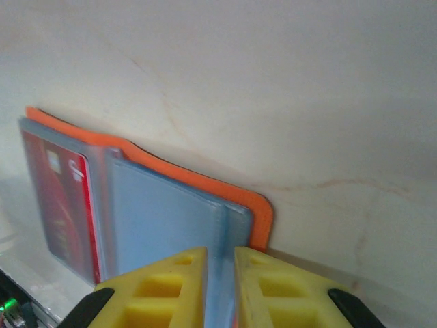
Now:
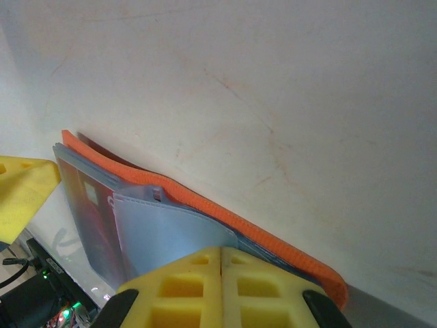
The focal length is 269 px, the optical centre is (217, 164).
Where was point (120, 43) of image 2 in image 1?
[59, 28]
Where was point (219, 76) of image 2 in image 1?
[131, 56]
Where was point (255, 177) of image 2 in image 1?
[157, 131]
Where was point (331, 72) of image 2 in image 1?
[193, 52]
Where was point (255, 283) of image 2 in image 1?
moved
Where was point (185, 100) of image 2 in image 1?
[108, 75]
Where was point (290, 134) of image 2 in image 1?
[175, 96]
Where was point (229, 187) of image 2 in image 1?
[141, 143]
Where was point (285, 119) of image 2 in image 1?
[172, 85]
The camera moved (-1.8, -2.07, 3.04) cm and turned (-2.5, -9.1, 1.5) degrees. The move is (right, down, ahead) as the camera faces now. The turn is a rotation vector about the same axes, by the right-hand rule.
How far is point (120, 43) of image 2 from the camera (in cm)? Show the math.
Match in image 1: (59, 28)
Lens distortion: small
Without the rotation = (59, 28) rotated by (2.5, 9.1, -1.5) degrees = (106, 28)
Parallax in y = 28 − 43 = -15 px
Pixels from centre = 28 − 164 = -136 px
Depth = (focal length × move down − pixels from centre × move ahead) ÷ parallax = (269 × (-2.07) − (-136) × 3.04) ÷ (-15) = (-556.83 − (-413.44)) ÷ (-15) = -143.39 ÷ (-15) = 9.6 cm
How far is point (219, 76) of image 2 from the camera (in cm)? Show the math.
Match in image 1: (131, 56)
Lens distortion: small
Without the rotation = (131, 56) rotated by (2.5, 9.1, -1.5) degrees = (172, 48)
Parallax in x = 172 − 219 = -47 px
Pixels from centre = 172 − 217 = -45 px
Depth = (focal length × move right − pixels from centre × move ahead) ÷ parallax = (269 × (-1.8) − (-45) × 3.04) ÷ (-47) = (-484.2 − (-136.8)) ÷ (-47) = -347.4 ÷ (-47) = 7.4 cm
